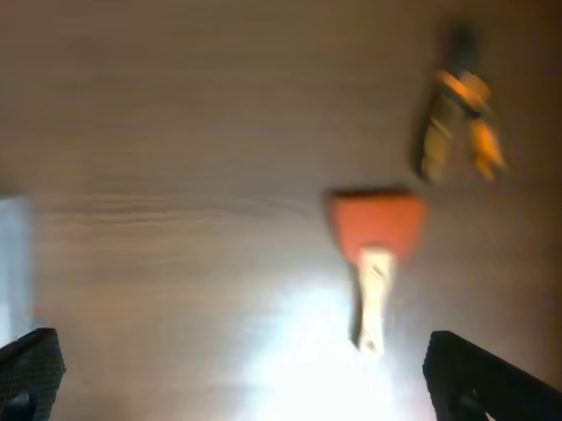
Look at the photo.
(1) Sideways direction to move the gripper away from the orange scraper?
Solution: left
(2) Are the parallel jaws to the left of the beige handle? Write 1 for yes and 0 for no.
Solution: 1
